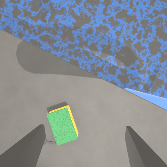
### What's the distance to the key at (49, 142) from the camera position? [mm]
Somewhere near 446 millimeters.

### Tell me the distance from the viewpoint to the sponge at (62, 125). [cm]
Maybe 40.5 centimeters.

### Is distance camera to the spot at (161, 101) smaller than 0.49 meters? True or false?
False.

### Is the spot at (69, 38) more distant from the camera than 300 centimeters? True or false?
False.

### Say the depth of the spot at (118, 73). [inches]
I'd say 50.2 inches.

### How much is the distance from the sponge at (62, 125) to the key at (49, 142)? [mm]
The distance is about 90 millimeters.

